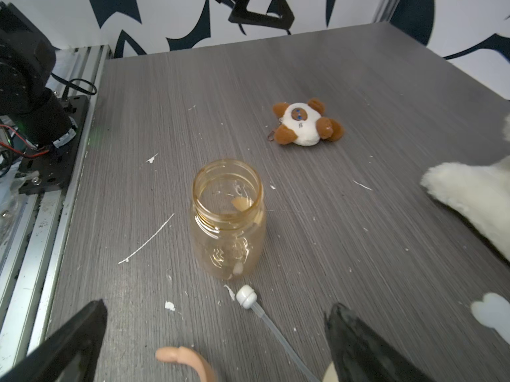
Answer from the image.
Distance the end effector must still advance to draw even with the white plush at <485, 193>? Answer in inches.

5.3 in

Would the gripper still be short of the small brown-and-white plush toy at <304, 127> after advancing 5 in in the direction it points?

yes

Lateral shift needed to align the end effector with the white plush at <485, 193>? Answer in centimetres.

right 25.9 cm

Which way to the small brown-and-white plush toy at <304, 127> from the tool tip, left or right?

right

